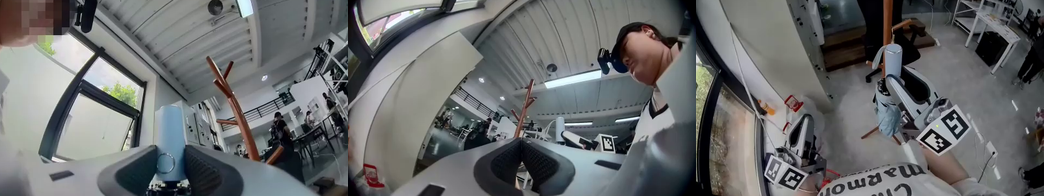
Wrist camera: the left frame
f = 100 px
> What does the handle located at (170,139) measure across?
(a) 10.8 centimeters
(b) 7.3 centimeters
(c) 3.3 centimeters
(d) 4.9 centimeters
c
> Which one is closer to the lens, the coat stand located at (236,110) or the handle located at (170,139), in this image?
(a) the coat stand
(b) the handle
b
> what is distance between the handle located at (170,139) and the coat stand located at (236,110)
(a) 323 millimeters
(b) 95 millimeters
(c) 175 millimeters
a
